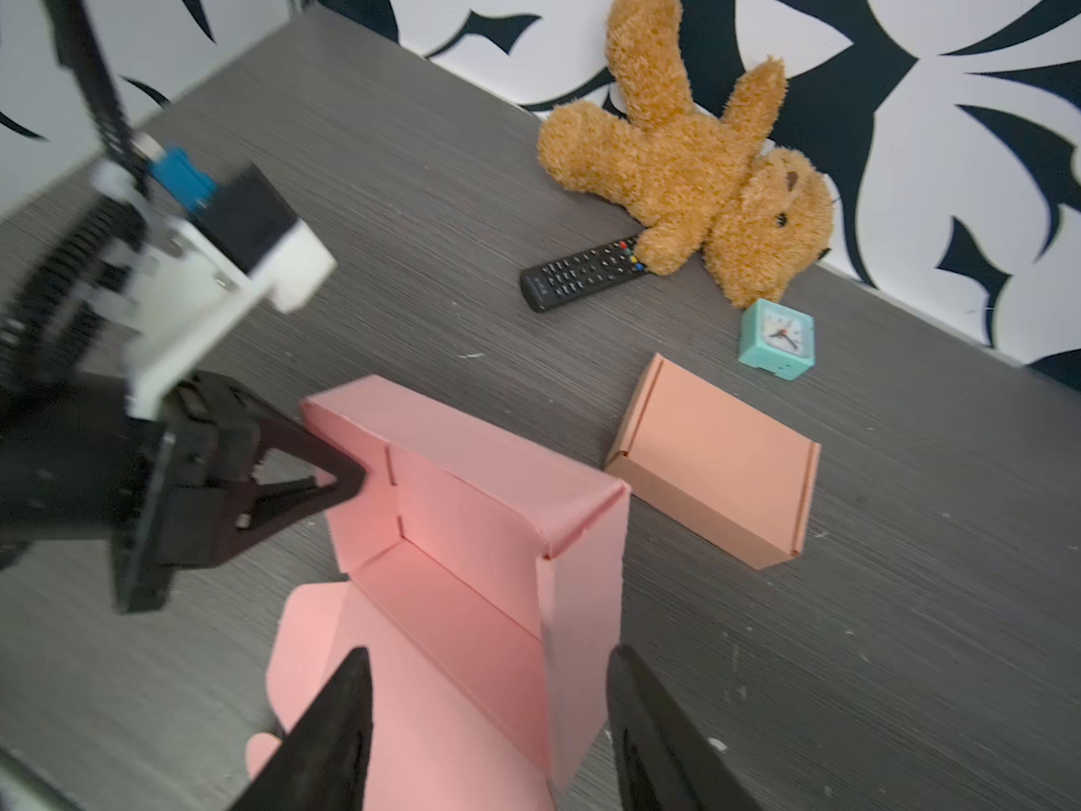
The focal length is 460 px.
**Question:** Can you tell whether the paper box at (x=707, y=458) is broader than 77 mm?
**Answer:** Yes

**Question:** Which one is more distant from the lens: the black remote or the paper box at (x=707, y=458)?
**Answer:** The black remote

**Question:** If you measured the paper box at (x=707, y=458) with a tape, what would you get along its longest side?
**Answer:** Roughly 160 mm

